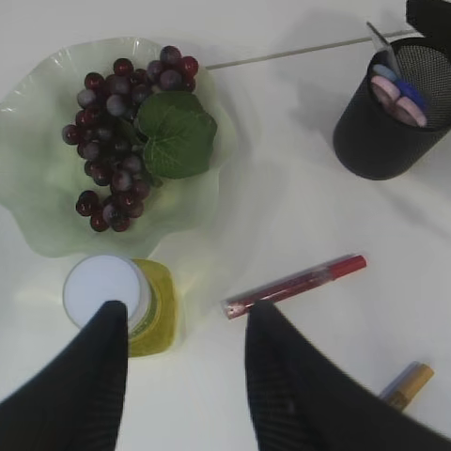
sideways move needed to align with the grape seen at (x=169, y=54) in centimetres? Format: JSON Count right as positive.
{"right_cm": -1.1}
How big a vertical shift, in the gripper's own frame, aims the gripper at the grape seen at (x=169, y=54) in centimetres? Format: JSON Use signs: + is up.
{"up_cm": 5.5}
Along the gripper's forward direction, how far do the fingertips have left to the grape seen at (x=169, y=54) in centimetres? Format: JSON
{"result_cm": 32.1}
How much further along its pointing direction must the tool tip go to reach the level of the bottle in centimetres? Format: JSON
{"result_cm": 9.6}
